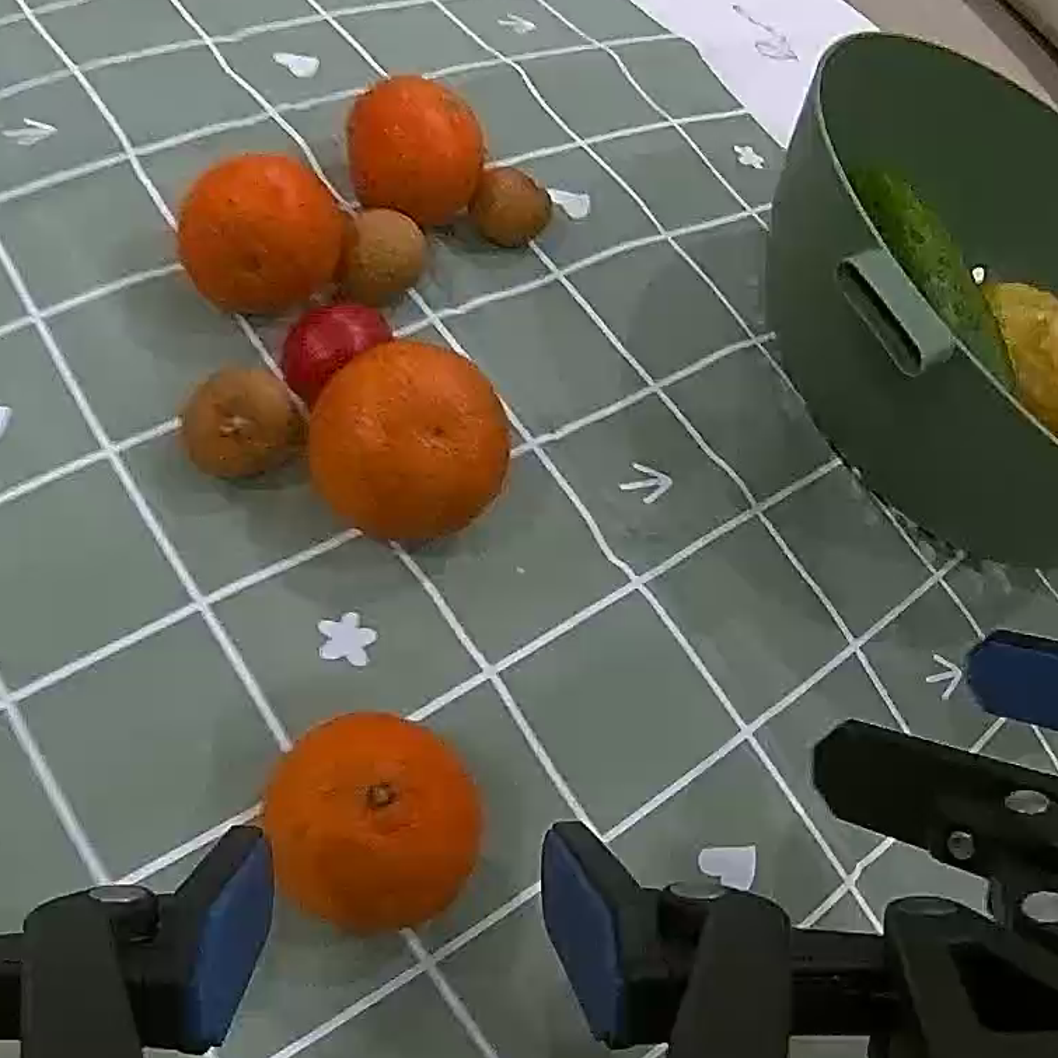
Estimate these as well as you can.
Question: If this image were a map with north pointing up, which of the lone orange at (376,821) or the red fruit at (331,345) would lie further north?
a: the red fruit
b: the lone orange
Answer: a

Question: Which way should the camera pan to bring the red fruit at (331,345) to the centre of the view, left or right?
a: right
b: left
Answer: b

Question: Which side, right or left, should the arm veer to avoid clipping the red fruit at (331,345)?
a: left
b: right
Answer: b

Question: Suppose the photo is turned upside down. Does the red fruit at (331,345) end up nearer the bottom than the lone orange at (376,821)?
a: yes
b: no
Answer: a

